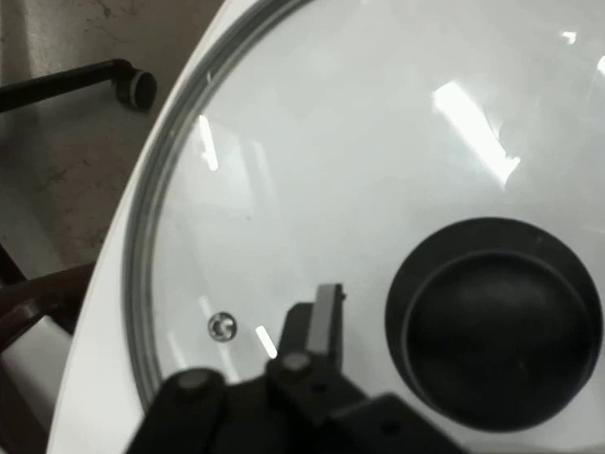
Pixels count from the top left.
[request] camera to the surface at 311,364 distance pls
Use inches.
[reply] 4.6
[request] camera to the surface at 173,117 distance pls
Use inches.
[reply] 9.1
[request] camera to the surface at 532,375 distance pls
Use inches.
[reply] 5.9
